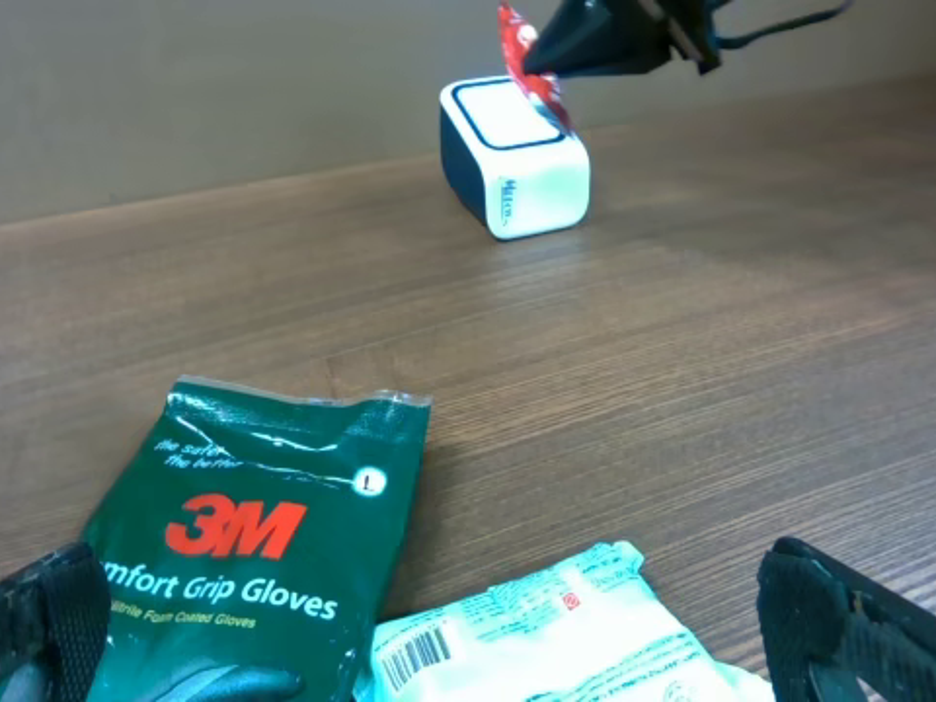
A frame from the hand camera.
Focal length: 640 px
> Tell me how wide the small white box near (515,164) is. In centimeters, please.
11.3
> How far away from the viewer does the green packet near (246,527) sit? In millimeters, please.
261
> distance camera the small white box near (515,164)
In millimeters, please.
459
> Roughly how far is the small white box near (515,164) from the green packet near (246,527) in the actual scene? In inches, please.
12.5
